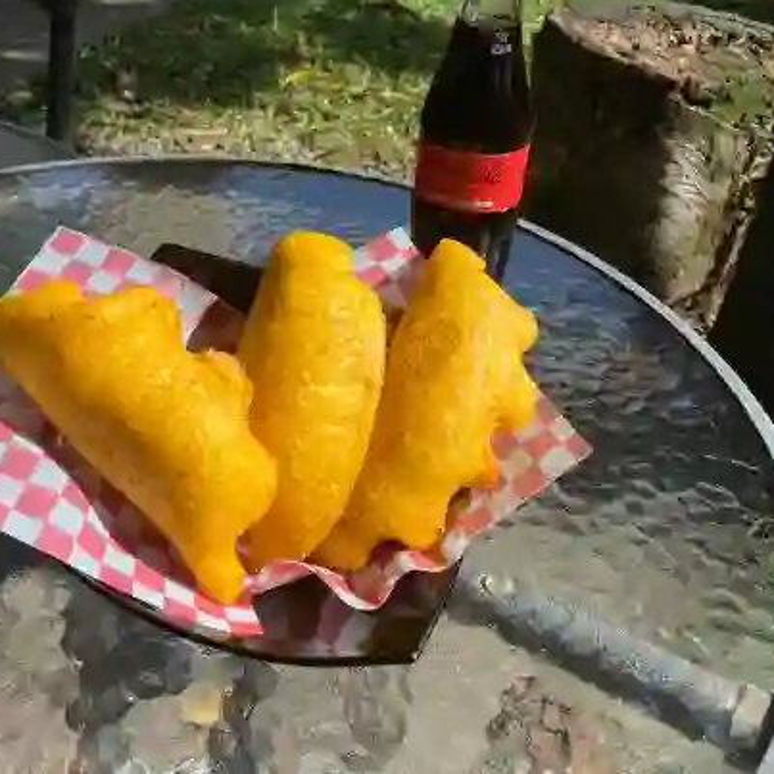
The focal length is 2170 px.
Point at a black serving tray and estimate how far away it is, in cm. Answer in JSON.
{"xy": [308, 598], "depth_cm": 85.1}
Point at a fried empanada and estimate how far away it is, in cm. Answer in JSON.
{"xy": [312, 388], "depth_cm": 83.8}
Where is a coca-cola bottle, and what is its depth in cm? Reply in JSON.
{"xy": [477, 108], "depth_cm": 101.6}
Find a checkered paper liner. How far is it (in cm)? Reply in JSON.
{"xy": [98, 521], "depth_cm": 84.2}
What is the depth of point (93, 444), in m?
0.840
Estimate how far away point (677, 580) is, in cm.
93.7
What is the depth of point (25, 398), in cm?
86.9
